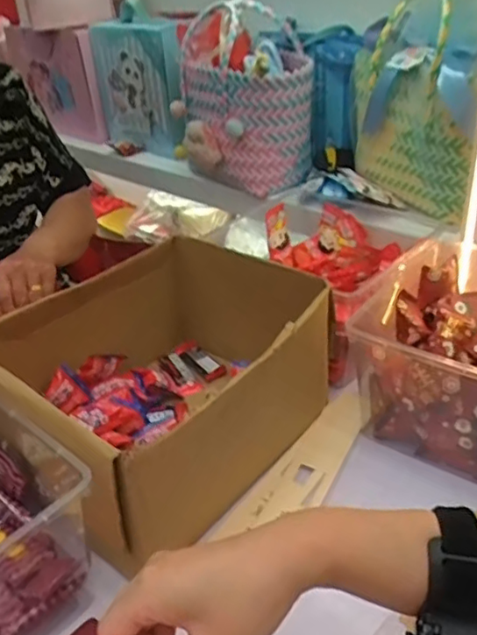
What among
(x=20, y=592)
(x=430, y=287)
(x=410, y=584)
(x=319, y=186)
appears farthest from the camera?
(x=319, y=186)

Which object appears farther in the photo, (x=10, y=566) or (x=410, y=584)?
(x=10, y=566)

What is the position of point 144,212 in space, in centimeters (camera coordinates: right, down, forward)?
(-22.0, -24.6, 141.9)

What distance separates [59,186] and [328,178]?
1.498 ft

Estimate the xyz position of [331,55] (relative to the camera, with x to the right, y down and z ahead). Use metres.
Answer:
(0.157, -0.441, 1.034)

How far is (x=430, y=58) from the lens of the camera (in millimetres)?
863

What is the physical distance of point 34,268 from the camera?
821 mm

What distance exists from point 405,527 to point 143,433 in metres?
0.400

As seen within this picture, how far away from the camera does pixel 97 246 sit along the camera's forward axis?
1504 mm

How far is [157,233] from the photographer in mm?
1406

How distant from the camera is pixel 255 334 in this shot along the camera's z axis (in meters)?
0.758

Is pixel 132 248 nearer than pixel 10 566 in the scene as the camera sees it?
No

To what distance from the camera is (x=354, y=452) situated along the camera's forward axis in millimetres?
672

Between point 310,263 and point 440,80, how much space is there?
0.309 m

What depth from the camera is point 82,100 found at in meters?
1.388

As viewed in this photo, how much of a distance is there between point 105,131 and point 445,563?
4.233ft

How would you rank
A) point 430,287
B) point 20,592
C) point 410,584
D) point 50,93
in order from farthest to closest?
point 50,93 → point 430,287 → point 20,592 → point 410,584

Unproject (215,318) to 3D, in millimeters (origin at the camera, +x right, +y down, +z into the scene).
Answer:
(-30, 1, 784)

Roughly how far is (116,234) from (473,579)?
1.314m

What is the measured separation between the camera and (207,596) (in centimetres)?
32.7

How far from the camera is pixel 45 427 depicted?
1.670 ft

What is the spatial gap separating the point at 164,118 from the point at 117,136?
0.201 m

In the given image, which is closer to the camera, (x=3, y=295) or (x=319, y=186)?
(x=3, y=295)
